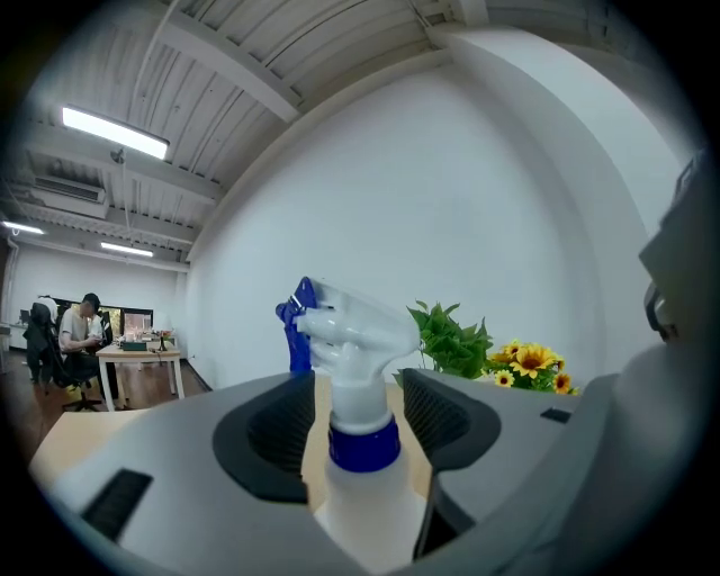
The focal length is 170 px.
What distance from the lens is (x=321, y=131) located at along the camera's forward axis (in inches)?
43.77

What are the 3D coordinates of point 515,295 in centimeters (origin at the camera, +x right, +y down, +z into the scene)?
(53.9, 2.7, 46.5)

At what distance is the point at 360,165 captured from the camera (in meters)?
0.860

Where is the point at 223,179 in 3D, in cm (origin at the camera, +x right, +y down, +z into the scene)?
(-204.8, -162.4, 187.4)

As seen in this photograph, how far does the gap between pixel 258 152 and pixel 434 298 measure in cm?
257.2

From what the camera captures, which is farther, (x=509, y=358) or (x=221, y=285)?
(x=221, y=285)

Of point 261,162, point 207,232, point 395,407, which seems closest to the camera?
point 395,407

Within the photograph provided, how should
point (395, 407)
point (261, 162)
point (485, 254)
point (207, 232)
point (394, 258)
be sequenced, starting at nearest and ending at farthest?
point (395, 407), point (485, 254), point (394, 258), point (261, 162), point (207, 232)

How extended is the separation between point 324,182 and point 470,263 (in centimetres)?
96.6

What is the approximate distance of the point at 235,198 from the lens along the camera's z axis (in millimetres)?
1759

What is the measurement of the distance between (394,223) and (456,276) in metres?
0.349

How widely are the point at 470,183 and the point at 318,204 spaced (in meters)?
0.830

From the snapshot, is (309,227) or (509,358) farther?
(309,227)

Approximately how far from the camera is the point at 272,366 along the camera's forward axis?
102.0cm

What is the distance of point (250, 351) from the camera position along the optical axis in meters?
1.181

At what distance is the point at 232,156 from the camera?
5.175ft

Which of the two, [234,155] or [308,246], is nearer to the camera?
[308,246]

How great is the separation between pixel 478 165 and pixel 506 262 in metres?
0.446

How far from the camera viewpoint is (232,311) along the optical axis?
1406 mm

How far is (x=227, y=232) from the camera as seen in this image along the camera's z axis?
171.6cm

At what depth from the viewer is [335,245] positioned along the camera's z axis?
0.868 metres

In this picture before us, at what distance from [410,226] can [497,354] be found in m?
0.569

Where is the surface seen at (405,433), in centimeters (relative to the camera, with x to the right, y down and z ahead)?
(10.2, 32.8, 30.3)
